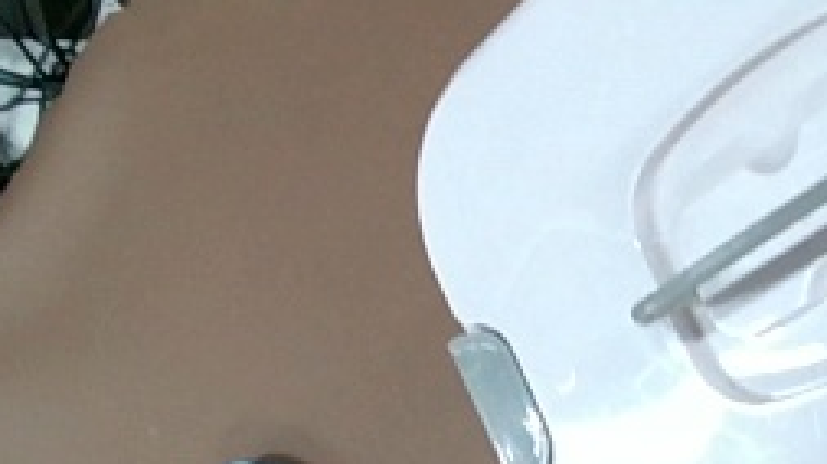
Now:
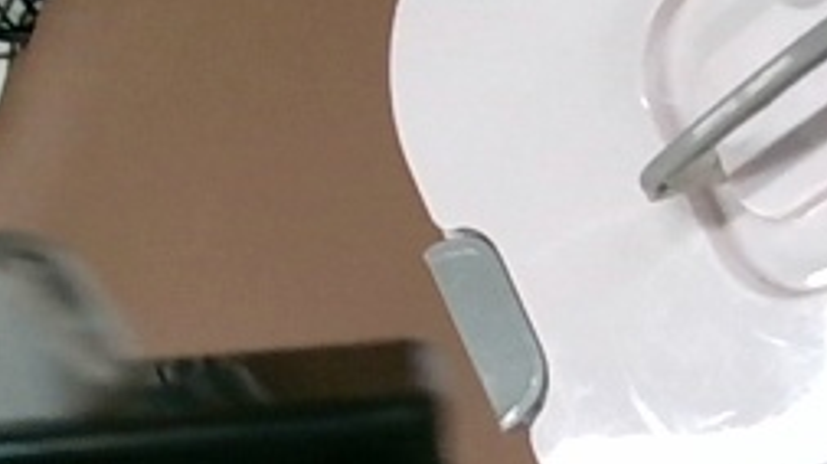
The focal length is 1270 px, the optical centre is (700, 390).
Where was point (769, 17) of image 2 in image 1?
[736, 180]
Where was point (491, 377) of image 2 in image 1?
[505, 451]
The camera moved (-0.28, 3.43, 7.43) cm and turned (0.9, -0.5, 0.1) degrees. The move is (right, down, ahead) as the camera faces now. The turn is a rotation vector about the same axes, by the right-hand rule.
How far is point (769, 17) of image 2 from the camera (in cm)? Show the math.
Match in image 1: (736, 180)
Lens distortion: small
Corrected for the turn = (736, 180) rotated by (-0.9, 0.5, -0.1) degrees = (747, 200)
Shift in y = 200 - 17 = 183 px
Pixels from centre = 200 - 390 = -190 px
Depth = (focal length × move down - pixels from centre × move ahead) / shift = (1270 × 3.43 - (-190) × 7.43) / 183 = (4356.1 - (-1411.7)) / 183 = 5767.8 / 183 = 31.5 cm
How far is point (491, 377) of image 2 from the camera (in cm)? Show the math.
Match in image 1: (505, 451)
Lens distortion: small
Corrected for the turn = (505, 451) rotated by (-0.9, 0.5, -0.1) degrees = (516, 471)
Shift in y = 471 - 377 = 94 px
Pixels from centre = 471 - 390 = 81 px
Depth = (focal length × move down - pixels from centre × move ahead) / shift = (1270 × 3.43 - 81 × 7.43) / 94 = (4356.1 - 601.83) / 94 = 3754.27 / 94 = 39.9 cm
